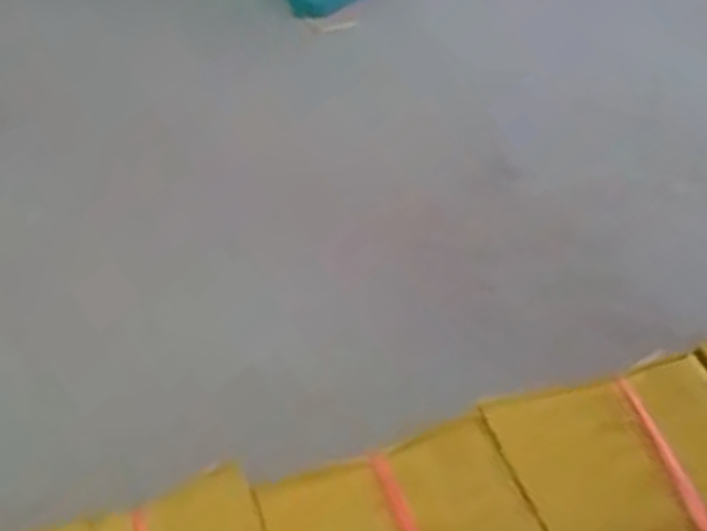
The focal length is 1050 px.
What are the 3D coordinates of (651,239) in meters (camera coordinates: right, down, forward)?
(0.314, -0.030, 1.164)

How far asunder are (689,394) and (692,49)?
0.95m

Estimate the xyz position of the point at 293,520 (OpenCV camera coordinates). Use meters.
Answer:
(-0.038, 0.155, 0.654)

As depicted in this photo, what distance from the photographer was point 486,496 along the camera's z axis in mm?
672

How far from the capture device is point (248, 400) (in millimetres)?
1104

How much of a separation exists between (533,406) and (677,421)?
0.09m

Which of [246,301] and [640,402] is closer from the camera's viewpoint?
[640,402]

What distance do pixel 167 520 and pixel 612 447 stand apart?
0.932 ft

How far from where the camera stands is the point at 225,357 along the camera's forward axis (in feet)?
3.77

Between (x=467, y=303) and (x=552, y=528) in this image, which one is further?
(x=467, y=303)

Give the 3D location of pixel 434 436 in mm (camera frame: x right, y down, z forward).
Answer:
(50, 109, 698)

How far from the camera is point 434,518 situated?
65.5cm

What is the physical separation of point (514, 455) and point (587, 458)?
1.77 inches

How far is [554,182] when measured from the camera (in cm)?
122.7

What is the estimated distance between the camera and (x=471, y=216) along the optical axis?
119.4 centimetres

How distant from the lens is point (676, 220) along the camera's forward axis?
3.865 ft

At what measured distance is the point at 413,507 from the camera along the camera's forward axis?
0.66 meters

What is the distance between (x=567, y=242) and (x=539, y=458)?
0.52 meters

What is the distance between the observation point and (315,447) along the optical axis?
105.8cm

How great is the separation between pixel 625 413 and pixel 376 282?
0.47 m

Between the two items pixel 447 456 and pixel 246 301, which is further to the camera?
pixel 246 301
